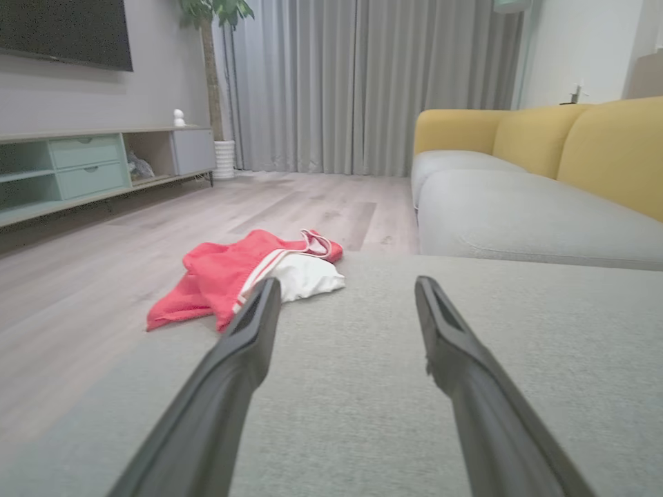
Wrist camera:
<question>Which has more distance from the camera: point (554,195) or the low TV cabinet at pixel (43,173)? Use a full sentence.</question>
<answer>In terms of distance to the camera, between the low TV cabinet at pixel (43,173) and point (554,195) the larger belongs to the low TV cabinet at pixel (43,173).</answer>
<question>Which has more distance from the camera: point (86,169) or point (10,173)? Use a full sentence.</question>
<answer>In terms of distance to the camera, between point (10,173) and point (86,169) the larger belongs to point (86,169).</answer>
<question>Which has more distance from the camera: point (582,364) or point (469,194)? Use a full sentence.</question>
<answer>In terms of distance to the camera, between point (469,194) and point (582,364) the larger belongs to point (469,194).</answer>
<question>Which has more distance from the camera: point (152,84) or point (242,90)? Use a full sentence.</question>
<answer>In terms of distance to the camera, between point (242,90) and point (152,84) the larger belongs to point (242,90).</answer>
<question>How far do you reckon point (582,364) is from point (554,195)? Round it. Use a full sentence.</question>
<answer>The estimated distance from point (554,195) to point (582,364) is 3 ft.</answer>
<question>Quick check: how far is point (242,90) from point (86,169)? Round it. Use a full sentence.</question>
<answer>The 3D distance between point (242,90) and point (86,169) comes to 8 ft.</answer>
